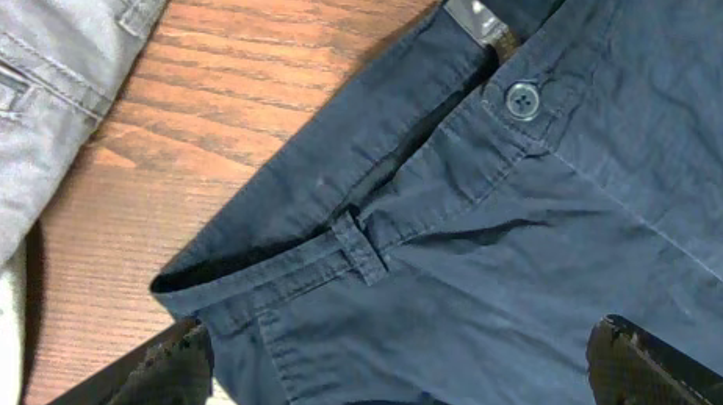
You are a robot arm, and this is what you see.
remaining fingertip advance to the cloth at (639, 174): 161 mm.
the cloth at (639, 174) left or right of hand: Right.
